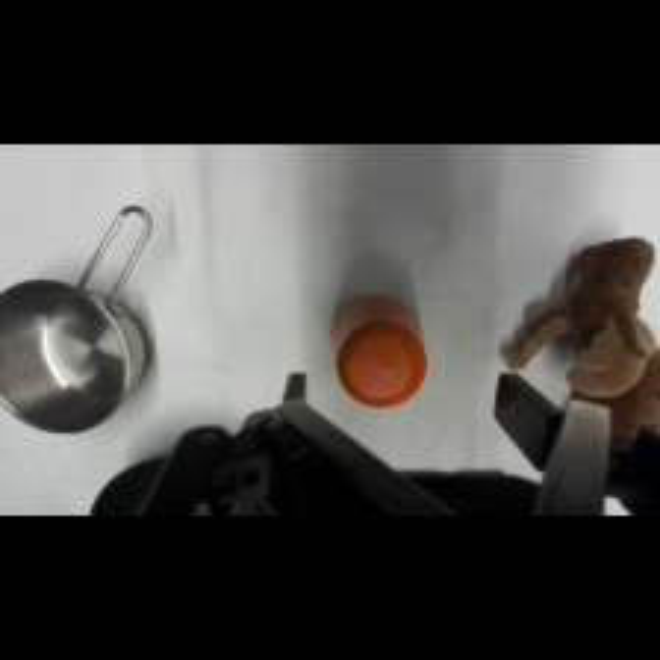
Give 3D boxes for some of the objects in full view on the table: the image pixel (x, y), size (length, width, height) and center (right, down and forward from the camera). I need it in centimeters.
orange plastic jar: [378, 346]; [7.3, 6.3, 8.4]; [3.7, 1.2, 28.5] cm

